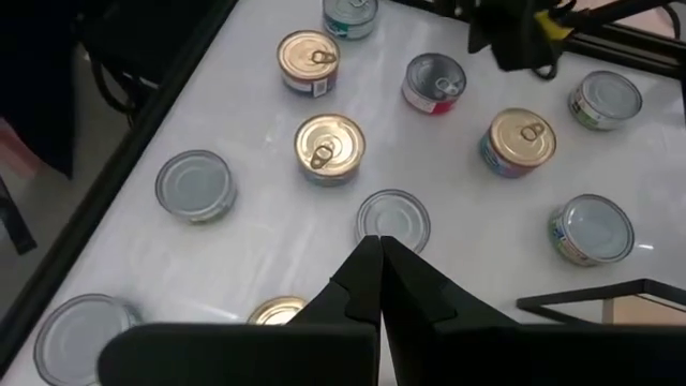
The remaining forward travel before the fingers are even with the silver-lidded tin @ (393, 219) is 27.1 cm.
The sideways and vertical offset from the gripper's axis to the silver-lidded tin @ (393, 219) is 4.4 cm right and 10.6 cm down.
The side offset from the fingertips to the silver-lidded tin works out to 4.4 cm right.
